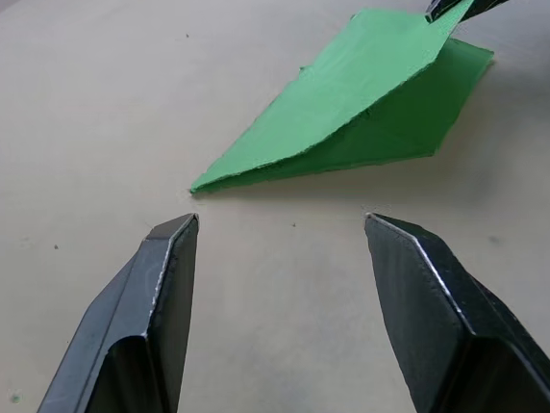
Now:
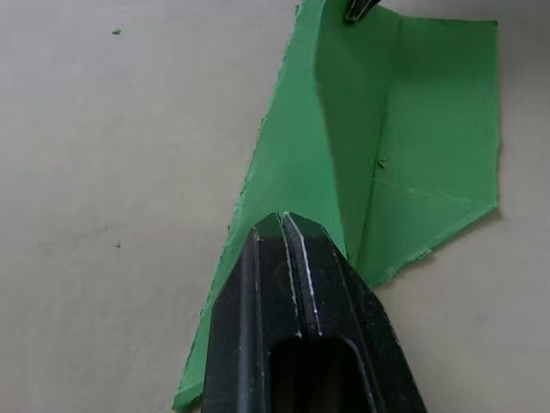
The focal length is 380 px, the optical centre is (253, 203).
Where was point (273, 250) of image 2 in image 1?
on the gripper
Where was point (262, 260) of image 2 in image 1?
on the gripper
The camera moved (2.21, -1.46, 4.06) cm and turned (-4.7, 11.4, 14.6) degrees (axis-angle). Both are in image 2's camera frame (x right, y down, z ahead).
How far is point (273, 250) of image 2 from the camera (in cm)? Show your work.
Same point in image 1: it moves with the camera, so can't triangulate
Depth: about 7.3 cm
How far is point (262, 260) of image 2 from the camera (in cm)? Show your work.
Same point in image 1: it moves with the camera, so can't triangulate
Depth: about 7.0 cm
